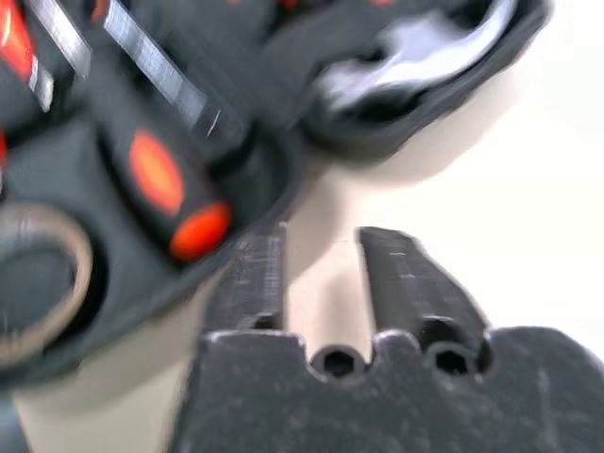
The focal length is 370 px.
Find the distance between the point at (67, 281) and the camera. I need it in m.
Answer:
The point at (67, 281) sits about 0.123 m away.
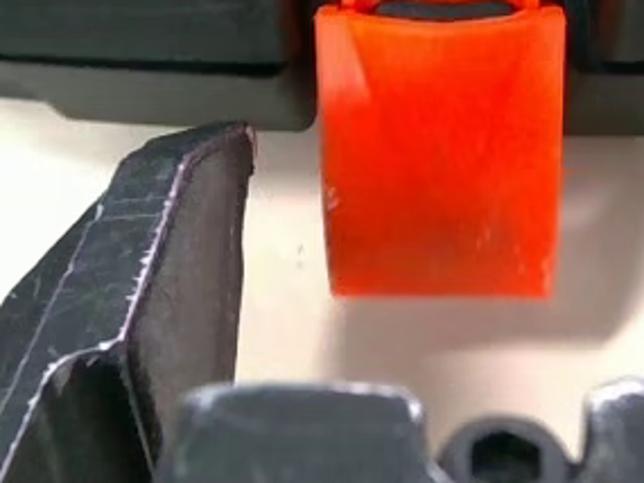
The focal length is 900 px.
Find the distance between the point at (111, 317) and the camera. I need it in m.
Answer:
The point at (111, 317) sits about 0.066 m away.
